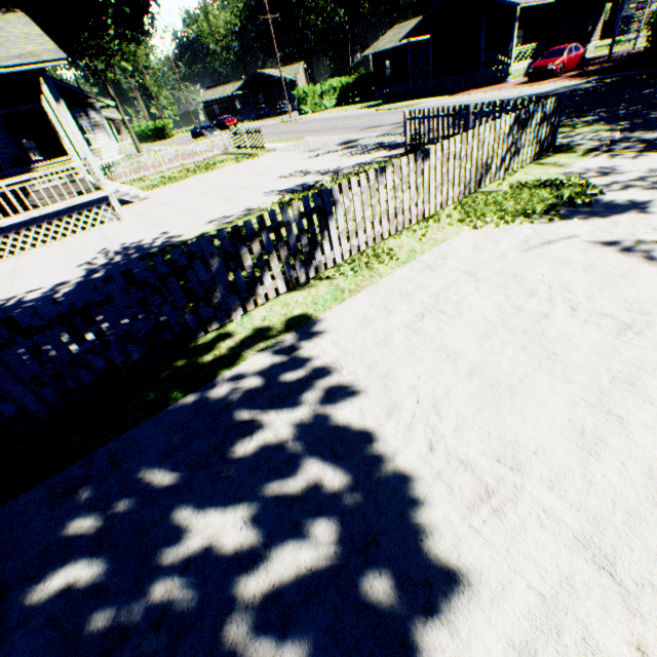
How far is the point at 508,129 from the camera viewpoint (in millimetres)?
7234

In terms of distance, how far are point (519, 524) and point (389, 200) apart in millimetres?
5130

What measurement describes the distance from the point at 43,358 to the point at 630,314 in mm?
6391

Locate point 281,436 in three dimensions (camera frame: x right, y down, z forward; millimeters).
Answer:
(-440, 1021, 3098)

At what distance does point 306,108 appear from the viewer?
39719 mm

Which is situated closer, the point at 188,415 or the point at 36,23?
the point at 188,415

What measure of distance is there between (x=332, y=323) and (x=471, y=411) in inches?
81.7

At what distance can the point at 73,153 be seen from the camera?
623 inches

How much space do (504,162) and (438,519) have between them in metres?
8.14

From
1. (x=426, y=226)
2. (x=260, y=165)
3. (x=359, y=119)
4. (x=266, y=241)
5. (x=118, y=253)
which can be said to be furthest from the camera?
(x=359, y=119)

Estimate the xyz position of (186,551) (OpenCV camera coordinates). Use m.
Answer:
(-1.05, 1.66, 2.44)

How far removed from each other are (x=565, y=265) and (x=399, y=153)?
9766 mm

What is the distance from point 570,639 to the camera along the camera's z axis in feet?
5.68

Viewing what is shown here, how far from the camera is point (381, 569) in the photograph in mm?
2127

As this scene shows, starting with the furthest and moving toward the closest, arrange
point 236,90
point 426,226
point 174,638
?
point 236,90 → point 426,226 → point 174,638

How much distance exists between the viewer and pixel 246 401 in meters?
3.54

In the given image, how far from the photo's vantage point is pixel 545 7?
25938mm

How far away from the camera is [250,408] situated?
346cm

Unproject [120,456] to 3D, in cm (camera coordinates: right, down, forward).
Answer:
(-207, 127, 327)

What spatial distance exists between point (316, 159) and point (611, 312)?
13771 millimetres

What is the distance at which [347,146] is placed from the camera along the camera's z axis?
15.8 metres

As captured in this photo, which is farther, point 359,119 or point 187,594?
point 359,119

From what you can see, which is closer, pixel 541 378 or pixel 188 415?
pixel 541 378
